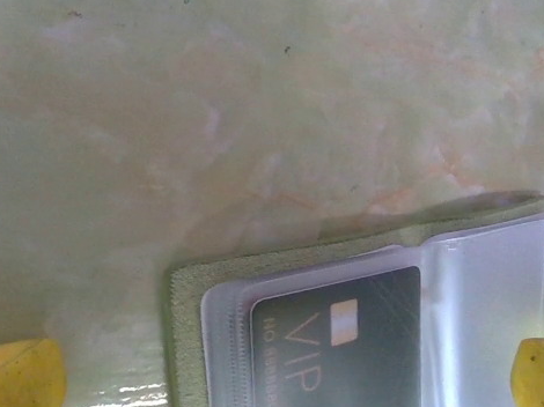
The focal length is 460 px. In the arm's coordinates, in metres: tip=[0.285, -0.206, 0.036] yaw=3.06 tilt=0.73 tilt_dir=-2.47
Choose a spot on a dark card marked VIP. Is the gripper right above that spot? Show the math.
Dark card marked VIP: pixel (344, 377)
Going straight down, the gripper lands at: (248, 312)
Gap right in the image ~ 0.030 m
Gap up in the image ~ -0.023 m
Image right, in the arm's axes = (cos(yaw), sin(yaw)) = (cos(3.06), sin(3.06)) = (-0.997, 0.082)
Image up, in the arm's axes = (-sin(yaw), cos(yaw)) = (-0.082, -0.997)
Move = gap right * image right + gap up * image up = 0.030 * (-0.997, 0.082) + (-0.023) * (-0.082, -0.997) = (-0.028, 0.025) m
New position = tip + move = (0.285, -0.206) + (-0.028, 0.025) = (0.257, -0.181) m
Length of the move = sqrt((-0.028)**2 + 0.025**2) = 0.038 m
Lined up (within 0.02 m)? 0.038 >= 0.02, so no
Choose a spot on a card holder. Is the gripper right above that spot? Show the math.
Card holder: pixel (184, 365)
Going straight down, the gripper lands at: (248, 312)
Gap right in the image ~ -0.013 m
Gap up in the image ~ -0.013 m
Image right, in the arm's axes = (cos(yaw), sin(yaw)) = (cos(3.06), sin(3.06)) = (-0.997, 0.082)
Image up, in the arm's axes = (-sin(yaw), cos(yaw)) = (-0.082, -0.997)
Move = gap right * image right + gap up * image up = -0.013 * (-0.997, 0.082) + (-0.013) * (-0.082, -0.997) = (0.014, 0.012) m
New position = tip + move = (0.285, -0.206) + (0.014, 0.012) = (0.299, -0.194) m
Length of the move = sqrt(0.014**2 + 0.012**2) = 0.018 m
Lined up (within 0.02 m)? 0.018 < 0.02, so yes
